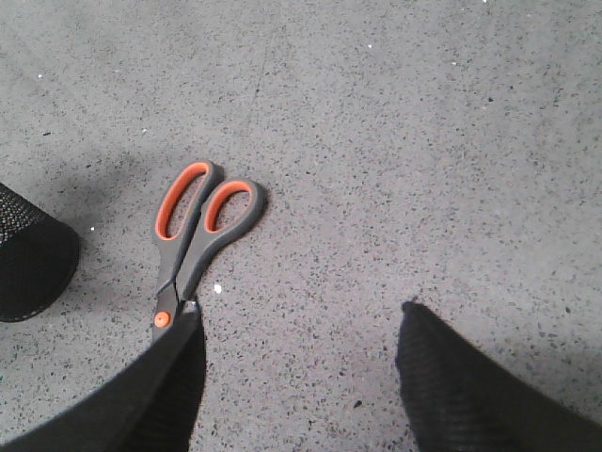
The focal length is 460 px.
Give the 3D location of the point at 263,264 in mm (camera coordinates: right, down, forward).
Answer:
(-27, 31, 302)

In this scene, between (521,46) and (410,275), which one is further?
(521,46)

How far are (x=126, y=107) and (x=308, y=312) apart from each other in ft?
0.87

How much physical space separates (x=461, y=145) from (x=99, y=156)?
29.2cm

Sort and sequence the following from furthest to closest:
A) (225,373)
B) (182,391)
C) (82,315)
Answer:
(82,315) → (225,373) → (182,391)

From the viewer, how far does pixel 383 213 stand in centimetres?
29.7

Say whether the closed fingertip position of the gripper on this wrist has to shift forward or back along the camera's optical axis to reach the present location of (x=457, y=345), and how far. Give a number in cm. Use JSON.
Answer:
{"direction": "back", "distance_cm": 2.6}

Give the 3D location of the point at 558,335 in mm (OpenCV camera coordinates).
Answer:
(129, 61, 237)

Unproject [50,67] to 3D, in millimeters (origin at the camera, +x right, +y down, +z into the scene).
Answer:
(-264, -154, 482)

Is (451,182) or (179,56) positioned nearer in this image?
(451,182)

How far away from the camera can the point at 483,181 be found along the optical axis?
0.29 meters

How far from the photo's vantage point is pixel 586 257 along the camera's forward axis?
252 millimetres

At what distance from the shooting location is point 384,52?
0.37 m

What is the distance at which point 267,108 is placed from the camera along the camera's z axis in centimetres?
37.2

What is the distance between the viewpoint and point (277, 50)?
405mm

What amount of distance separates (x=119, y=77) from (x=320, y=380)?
345mm

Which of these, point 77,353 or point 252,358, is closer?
point 252,358

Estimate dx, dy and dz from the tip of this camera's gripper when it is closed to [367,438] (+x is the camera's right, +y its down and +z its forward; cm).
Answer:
(3.1, 8.1, 11.9)

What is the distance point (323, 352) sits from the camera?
26.3cm

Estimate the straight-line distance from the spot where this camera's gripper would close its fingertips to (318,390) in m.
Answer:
0.15

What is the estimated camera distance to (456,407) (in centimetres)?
8.0

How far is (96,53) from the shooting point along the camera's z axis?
1.552ft

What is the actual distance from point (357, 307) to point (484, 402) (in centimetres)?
20.1

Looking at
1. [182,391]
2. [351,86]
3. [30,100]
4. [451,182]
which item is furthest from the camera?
[30,100]

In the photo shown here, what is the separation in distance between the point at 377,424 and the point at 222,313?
114 mm

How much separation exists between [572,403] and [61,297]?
321 millimetres

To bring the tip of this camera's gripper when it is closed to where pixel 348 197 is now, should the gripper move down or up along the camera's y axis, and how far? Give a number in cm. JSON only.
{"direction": "up", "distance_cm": 4.5}
